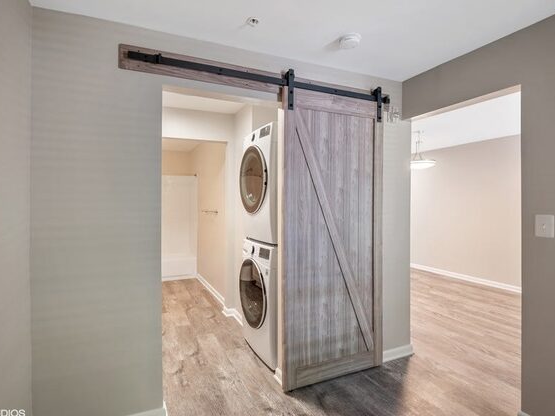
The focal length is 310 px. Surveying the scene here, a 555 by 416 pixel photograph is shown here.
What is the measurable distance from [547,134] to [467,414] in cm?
176

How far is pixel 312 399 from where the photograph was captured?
83.9 inches

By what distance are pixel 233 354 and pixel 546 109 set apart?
9.21 ft

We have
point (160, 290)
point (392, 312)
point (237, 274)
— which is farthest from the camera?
point (237, 274)

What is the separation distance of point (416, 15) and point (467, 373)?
258 centimetres

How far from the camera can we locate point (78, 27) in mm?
1660

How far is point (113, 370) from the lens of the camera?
1743 millimetres

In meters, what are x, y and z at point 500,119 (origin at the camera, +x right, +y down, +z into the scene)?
(2.79, -1.11, 4.02)

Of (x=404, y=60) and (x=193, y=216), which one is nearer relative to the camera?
(x=404, y=60)

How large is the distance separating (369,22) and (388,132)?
3.35ft

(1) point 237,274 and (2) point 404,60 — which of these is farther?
(1) point 237,274

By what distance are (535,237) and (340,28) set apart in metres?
1.69

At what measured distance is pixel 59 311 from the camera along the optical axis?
163 cm

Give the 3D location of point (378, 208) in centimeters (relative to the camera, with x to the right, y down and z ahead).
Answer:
(82, 0, 257)

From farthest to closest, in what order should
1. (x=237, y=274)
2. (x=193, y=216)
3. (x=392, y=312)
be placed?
1. (x=193, y=216)
2. (x=237, y=274)
3. (x=392, y=312)

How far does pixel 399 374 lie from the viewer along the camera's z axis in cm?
246

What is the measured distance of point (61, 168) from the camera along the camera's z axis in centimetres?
163

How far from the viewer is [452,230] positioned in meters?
5.88

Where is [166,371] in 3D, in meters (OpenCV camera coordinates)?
(-0.88, 1.29, 2.40)

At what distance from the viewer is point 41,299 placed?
5.22ft

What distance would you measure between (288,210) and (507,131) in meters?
4.28

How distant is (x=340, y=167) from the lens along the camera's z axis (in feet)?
7.89

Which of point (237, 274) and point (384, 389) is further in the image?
point (237, 274)
